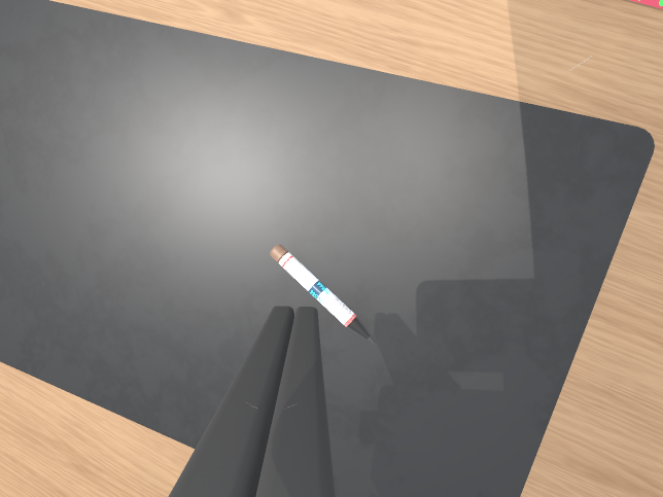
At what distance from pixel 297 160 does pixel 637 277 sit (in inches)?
8.21

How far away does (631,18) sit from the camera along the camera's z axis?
22.7 cm

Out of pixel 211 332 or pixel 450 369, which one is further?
pixel 211 332

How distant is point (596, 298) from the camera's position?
9.45 inches

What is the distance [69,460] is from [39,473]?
0.04 meters

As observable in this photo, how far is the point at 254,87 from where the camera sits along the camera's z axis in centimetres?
28.2

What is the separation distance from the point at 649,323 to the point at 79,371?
1.275 feet

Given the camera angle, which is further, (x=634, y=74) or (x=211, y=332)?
(x=211, y=332)

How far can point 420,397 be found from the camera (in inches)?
10.58

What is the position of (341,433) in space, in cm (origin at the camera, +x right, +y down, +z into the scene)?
(0.7, 12.4, 28.4)

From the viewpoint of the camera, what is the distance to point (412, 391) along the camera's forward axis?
0.27 meters

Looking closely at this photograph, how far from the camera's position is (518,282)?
0.25 meters

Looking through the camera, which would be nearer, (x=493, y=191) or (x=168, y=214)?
(x=493, y=191)

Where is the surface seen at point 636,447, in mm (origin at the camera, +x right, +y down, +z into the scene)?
(173, 113, 240)

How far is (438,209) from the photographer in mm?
258

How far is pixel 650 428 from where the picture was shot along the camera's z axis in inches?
9.36

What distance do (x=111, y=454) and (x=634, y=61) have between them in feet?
1.43
